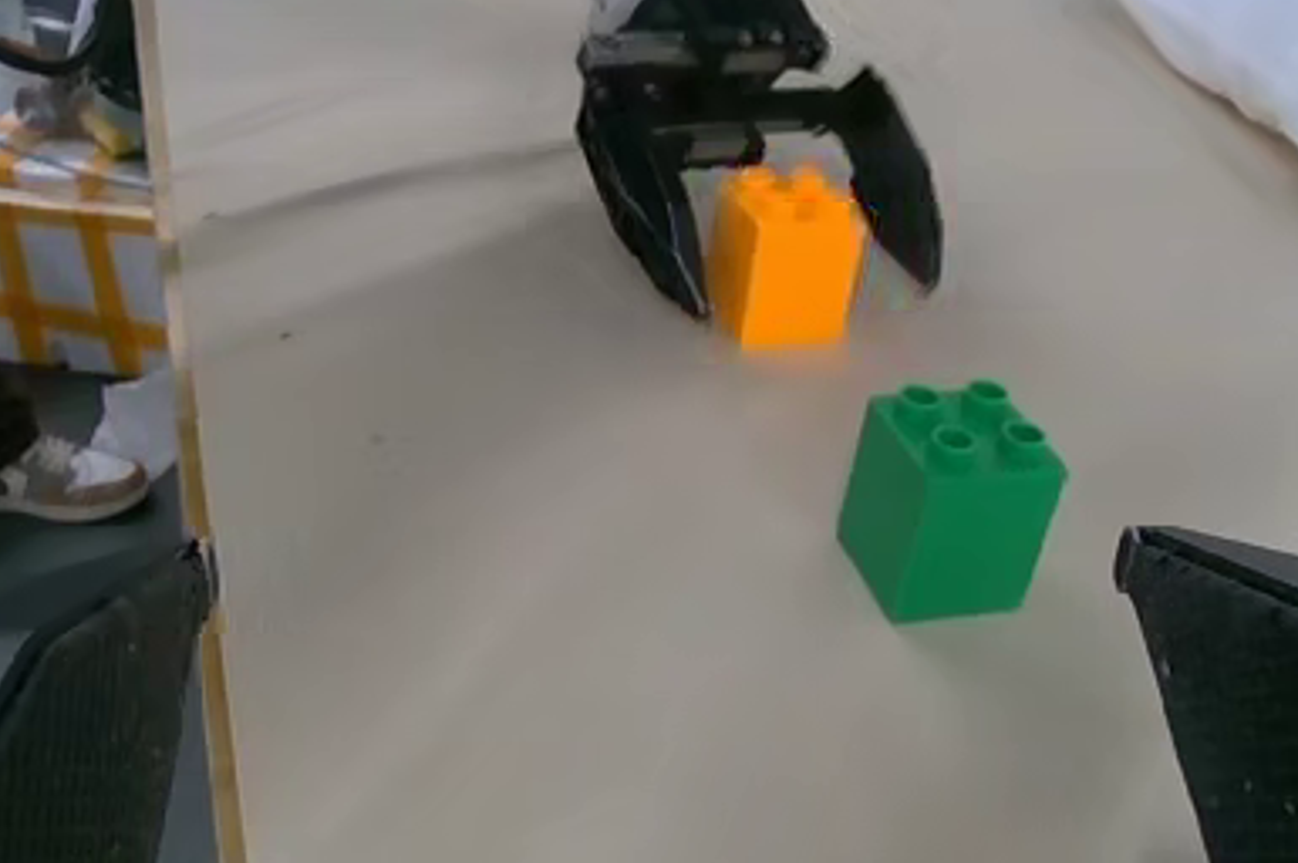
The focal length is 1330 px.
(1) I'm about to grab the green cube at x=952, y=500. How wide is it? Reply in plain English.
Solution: 4.2 cm
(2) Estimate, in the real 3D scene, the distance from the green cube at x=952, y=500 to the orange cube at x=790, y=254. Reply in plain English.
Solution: Straight line: 11.3 cm.
